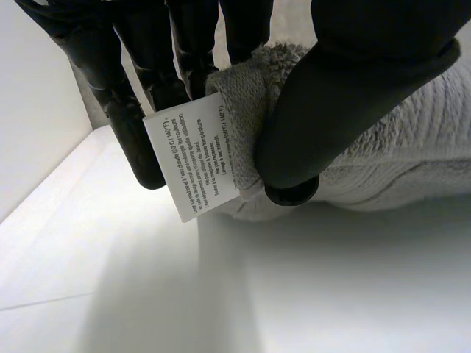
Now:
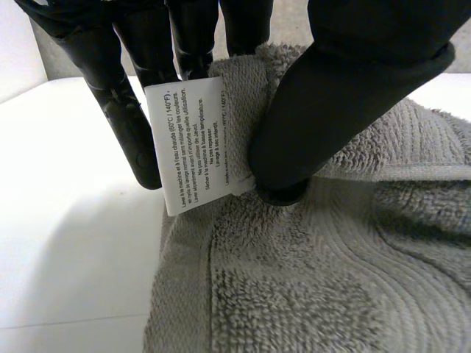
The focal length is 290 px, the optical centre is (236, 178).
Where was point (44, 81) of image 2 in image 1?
[90, 132]
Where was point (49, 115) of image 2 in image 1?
[108, 160]
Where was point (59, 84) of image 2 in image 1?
[105, 133]
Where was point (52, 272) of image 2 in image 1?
[143, 265]
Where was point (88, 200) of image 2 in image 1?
[154, 219]
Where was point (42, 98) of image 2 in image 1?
[97, 147]
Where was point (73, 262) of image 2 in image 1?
[154, 258]
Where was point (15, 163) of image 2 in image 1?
[98, 199]
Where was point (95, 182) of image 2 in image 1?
[155, 206]
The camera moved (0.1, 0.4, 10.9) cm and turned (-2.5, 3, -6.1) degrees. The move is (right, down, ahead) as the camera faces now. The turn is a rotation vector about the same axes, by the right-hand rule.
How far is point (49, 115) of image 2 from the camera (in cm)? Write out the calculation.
In image 1: (108, 160)
Lens distortion: small
With the camera's turn undone = (108, 160) rotated by (2.5, -3, 6.1) degrees = (92, 132)
Parallax in x = 92 - 49 = 43 px
Pixels from centre = 92 - 236 = -144 px
Depth = (focal length · move right - pixels from centre · move ahead) / parallax = (290 · 0.1 - (-144) · 10.9) / 43 = (29 - (-1569.6)) / 43 = 1598.6 / 43 = 37.2 cm
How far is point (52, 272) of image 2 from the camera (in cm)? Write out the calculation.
In image 1: (143, 265)
Lens distortion: small
With the camera's turn undone = (143, 265) rotated by (2.5, -3, 6.1) degrees = (119, 242)
Parallax in x = 119 - 52 = 67 px
Pixels from centre = 119 - 236 = -117 px
Depth = (focal length · move right - pixels from centre · move ahead) / parallax = (290 · 0.1 - (-117) · 10.9) / 67 = (29 - (-1275.3)) / 67 = 1304.3 / 67 = 19.5 cm
